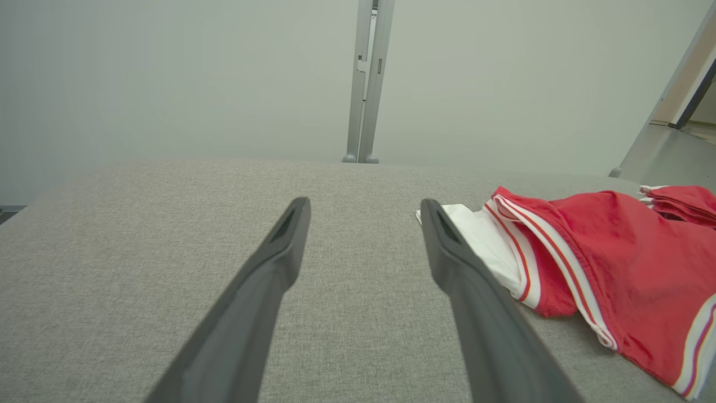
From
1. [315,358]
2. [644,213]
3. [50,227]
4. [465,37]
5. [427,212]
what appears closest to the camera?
[427,212]

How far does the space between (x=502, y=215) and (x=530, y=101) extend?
0.69m

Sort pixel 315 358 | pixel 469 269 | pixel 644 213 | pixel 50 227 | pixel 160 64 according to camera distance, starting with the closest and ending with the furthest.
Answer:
pixel 469 269, pixel 315 358, pixel 644 213, pixel 50 227, pixel 160 64

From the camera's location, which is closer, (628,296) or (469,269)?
(469,269)

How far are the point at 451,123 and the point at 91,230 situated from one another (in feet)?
2.65

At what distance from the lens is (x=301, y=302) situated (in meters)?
0.23

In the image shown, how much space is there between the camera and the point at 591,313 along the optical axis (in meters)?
0.22

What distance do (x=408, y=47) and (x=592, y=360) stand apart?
688 mm

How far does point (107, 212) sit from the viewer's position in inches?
11.78

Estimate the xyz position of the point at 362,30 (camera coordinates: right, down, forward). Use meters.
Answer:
(0.010, -0.407, 0.639)

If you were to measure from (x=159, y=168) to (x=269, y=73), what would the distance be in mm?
382

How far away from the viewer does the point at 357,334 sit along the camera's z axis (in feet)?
0.70

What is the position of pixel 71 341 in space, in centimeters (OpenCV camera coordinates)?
(-20.3, 9.9, 18.4)

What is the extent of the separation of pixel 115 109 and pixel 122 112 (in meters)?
0.02

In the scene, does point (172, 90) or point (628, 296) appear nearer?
point (628, 296)

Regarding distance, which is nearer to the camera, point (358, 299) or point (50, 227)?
point (358, 299)

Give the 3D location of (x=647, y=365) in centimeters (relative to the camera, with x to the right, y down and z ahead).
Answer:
(23.4, 13.3, 21.2)

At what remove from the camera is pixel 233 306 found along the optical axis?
64 millimetres

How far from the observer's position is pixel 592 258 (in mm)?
225

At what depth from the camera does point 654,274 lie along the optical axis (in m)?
0.23

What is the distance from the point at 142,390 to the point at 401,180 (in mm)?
361

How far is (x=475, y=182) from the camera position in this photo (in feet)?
1.47

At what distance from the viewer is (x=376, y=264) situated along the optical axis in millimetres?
269
